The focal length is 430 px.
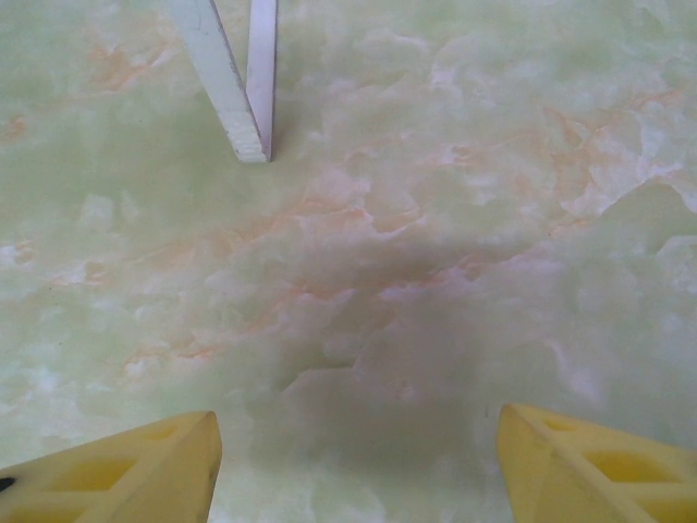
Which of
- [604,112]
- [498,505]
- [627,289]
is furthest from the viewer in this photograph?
[604,112]

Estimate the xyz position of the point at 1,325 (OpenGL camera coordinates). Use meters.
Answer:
(-0.131, -0.024, -0.157)

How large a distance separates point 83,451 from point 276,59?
175 mm

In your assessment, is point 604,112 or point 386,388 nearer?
point 386,388

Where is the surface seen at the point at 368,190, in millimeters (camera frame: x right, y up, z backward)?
(7, 30, -175)

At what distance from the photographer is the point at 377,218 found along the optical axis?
171 mm

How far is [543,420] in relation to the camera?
0.08m

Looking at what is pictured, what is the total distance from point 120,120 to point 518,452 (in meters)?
0.19

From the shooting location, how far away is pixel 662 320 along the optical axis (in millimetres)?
161

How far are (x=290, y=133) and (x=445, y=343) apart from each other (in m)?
0.11

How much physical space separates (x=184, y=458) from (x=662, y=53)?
25.1 cm

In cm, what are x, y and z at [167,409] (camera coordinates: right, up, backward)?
(-6.6, -5.2, -15.0)

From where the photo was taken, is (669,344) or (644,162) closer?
(669,344)

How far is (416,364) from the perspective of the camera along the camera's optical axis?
15.5 centimetres

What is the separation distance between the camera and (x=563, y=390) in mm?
154

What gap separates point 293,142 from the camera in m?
0.18

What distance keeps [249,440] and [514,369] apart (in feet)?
0.32

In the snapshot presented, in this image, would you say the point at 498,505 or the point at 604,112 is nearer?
the point at 498,505

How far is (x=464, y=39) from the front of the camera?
0.20m

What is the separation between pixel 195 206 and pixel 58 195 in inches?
2.25

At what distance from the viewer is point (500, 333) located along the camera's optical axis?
15.9 centimetres

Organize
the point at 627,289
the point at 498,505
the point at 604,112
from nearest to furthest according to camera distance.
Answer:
the point at 498,505 < the point at 627,289 < the point at 604,112

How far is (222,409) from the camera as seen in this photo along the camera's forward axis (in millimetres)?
150
